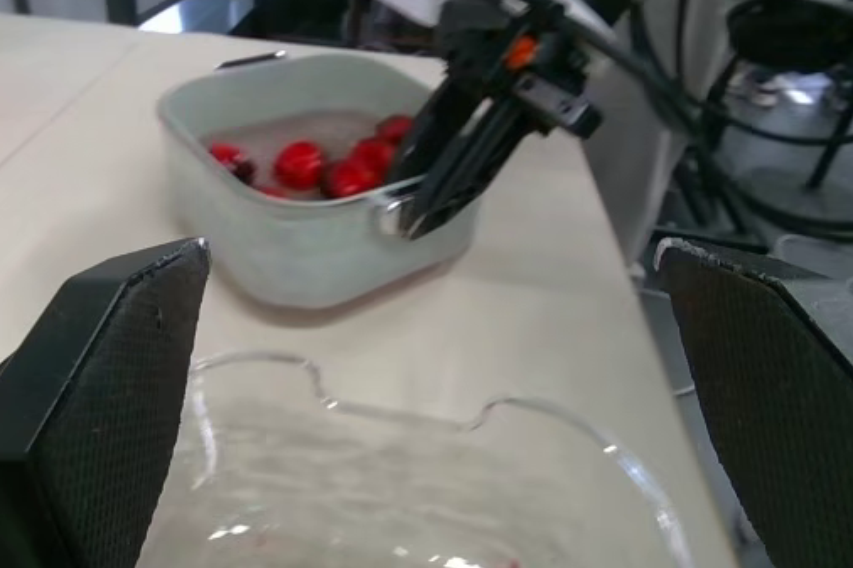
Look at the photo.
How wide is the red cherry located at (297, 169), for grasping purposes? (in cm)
2.6 cm
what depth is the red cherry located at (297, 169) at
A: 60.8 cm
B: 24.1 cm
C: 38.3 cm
C: 38.3 cm
